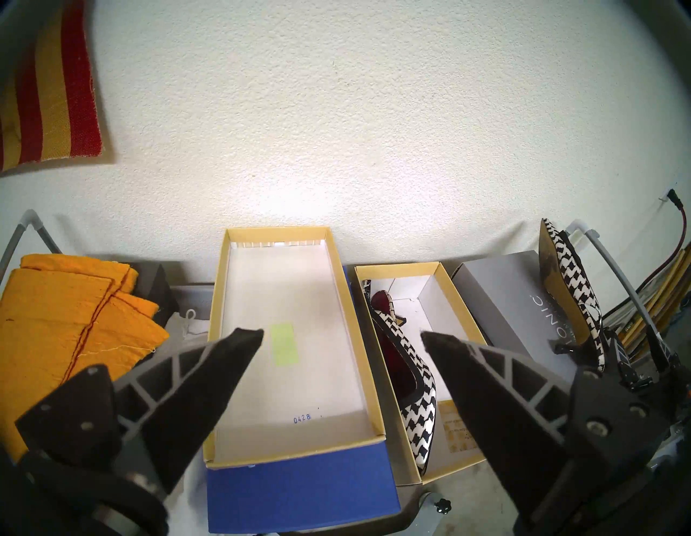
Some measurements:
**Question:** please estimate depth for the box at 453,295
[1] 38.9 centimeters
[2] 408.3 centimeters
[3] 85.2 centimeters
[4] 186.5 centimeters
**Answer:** 1

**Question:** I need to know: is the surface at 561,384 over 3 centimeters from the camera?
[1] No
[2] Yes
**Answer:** 2

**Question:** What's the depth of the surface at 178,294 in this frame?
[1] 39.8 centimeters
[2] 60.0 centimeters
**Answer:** 1

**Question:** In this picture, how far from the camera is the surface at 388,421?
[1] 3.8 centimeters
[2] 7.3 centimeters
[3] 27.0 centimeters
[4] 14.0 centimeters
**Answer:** 3

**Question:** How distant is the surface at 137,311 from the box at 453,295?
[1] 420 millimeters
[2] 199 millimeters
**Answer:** 1

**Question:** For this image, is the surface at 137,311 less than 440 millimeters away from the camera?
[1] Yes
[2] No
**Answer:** 1

